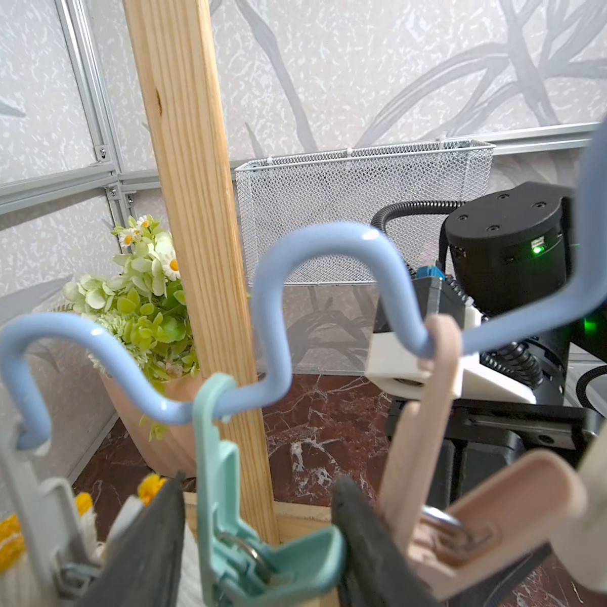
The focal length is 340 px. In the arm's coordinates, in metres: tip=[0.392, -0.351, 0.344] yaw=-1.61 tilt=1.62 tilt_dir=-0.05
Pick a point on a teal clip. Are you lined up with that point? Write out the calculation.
Teal clip: at (219, 473)
Going straight down, the gripper lands at: (257, 494)
Offset right in the picture ≈ -0.008 m
Offset up in the picture ≈ -0.003 m
Picture right, in the arm's axes = (cos(yaw), sin(yaw)) = (cos(-1.61), sin(-1.61)) = (-0.039, -0.999)
Picture up, in the arm's axes = (-sin(yaw), cos(yaw)) = (0.999, -0.039)
Move = offset right * picture right + offset up * picture up = -0.008 * (-0.039, -0.999) + (-0.003) * (0.999, -0.039) = (-0.003, 0.008) m
Goal = tip + move = (0.392, -0.351) + (-0.003, 0.008) = (0.389, -0.343) m
Distance to move = sqrt((-0.003)^2 + 0.008^2) = 0.009 m
Lined up (within 0.02 m)? 0.009 < 0.02, so yes
